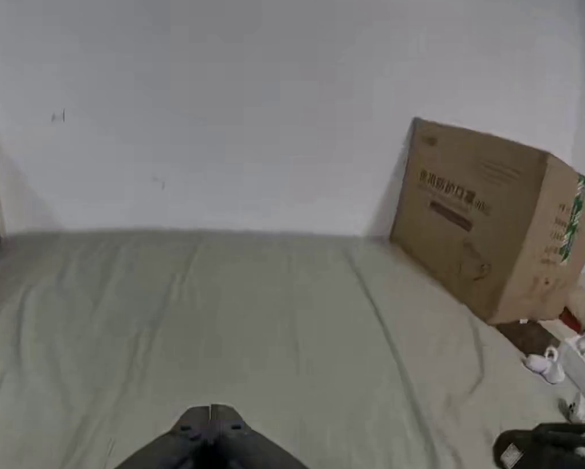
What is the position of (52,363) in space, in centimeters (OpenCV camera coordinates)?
(-40.2, 21.8, 41.8)

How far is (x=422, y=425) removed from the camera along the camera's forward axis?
473 mm

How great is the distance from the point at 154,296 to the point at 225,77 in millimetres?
703

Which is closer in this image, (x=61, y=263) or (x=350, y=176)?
(x=61, y=263)

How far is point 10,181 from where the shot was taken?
80.5 cm

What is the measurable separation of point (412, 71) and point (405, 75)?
37 mm

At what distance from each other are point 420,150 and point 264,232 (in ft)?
2.226

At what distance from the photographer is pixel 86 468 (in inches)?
10.91

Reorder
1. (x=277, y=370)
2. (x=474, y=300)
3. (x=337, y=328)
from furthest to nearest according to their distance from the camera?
(x=474, y=300)
(x=337, y=328)
(x=277, y=370)

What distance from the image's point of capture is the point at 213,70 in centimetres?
92.5

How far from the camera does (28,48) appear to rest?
683 millimetres

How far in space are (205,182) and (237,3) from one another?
1.981 feet

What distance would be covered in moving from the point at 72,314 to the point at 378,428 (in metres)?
0.625

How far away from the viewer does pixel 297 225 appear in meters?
1.217

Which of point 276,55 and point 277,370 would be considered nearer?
point 277,370

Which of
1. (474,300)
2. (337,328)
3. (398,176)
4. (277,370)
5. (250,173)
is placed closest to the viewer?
(277,370)

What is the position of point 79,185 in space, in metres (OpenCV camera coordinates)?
(-0.685, -0.181, 0.907)

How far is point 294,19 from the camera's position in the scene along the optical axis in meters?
0.937

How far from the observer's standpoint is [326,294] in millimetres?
827

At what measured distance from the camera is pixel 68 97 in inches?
31.35

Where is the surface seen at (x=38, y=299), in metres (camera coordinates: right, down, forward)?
(-0.565, 0.136, 0.563)

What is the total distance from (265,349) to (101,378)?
0.304 m

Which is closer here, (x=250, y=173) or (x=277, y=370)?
(x=277, y=370)
